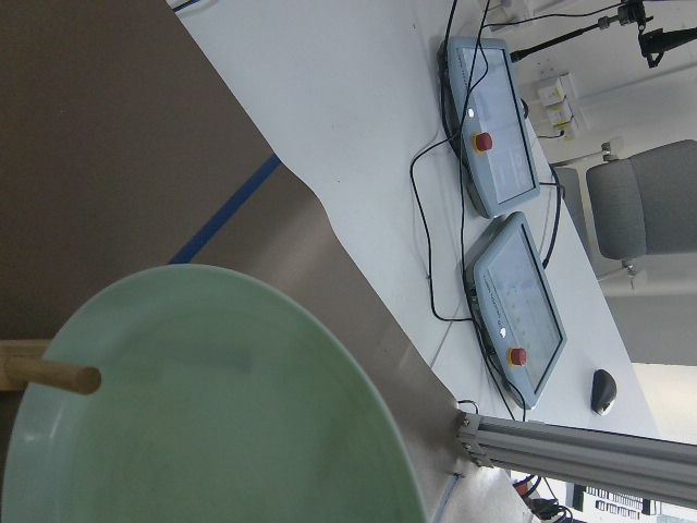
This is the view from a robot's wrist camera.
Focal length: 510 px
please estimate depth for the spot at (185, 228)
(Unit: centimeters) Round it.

The camera is 36 centimeters from the spot at (185, 228).

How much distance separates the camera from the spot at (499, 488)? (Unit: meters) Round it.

The depth is 0.64 meters.

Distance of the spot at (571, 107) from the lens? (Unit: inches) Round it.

91 inches, roughly.

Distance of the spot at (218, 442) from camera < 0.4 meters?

yes

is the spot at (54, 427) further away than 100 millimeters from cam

yes

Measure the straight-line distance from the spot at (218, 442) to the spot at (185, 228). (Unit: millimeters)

Straight line: 204 millimeters.

